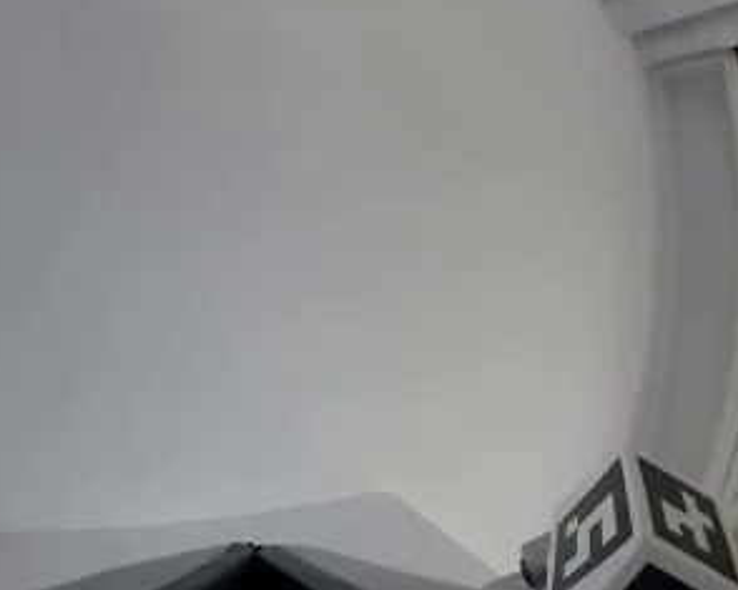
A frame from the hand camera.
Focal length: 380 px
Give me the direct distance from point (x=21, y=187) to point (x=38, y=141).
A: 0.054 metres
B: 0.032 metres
A
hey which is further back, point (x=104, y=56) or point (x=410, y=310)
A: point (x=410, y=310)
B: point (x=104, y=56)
A
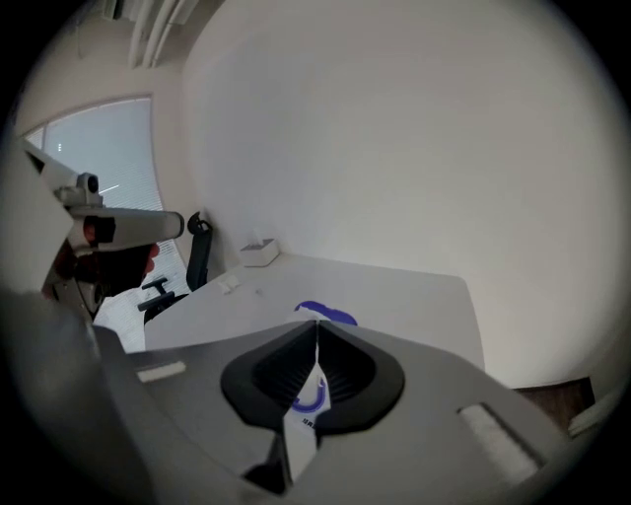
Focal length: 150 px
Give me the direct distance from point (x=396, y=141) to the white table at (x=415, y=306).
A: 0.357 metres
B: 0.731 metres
A
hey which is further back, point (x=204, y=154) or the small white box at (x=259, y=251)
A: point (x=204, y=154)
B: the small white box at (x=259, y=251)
A
